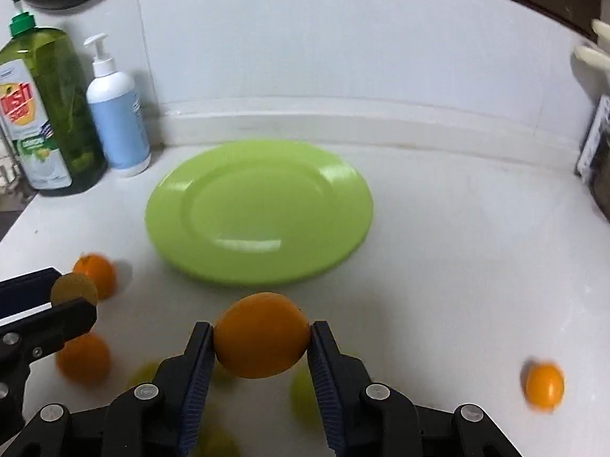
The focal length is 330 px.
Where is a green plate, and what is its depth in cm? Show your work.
Location: (245, 211)
Opposite edges: (145, 214), (371, 211)
Apparent size = sqrt((371 - 145)^2 + (214 - 211)^2) = 226 px
True size ≈ 21.6 cm
Distance from the camera = focal length * true size / apparent size = 330 * 21.6 / 226 = 31.5 cm
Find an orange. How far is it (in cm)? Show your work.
Location: (263, 333)
Opposite edges: (215, 350), (306, 320)
Apparent size = sqrt((306 - 215)^2 + (350 - 320)^2) = 96 px
True size ≈ 3.5 cm
Distance from the camera = focal length * true size / apparent size = 330 * 3.5 / 96 = 12.0 cm
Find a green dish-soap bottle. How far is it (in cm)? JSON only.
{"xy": [37, 73], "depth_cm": 26.0}
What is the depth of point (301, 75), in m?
0.38
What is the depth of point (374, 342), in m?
0.22
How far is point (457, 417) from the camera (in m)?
0.06
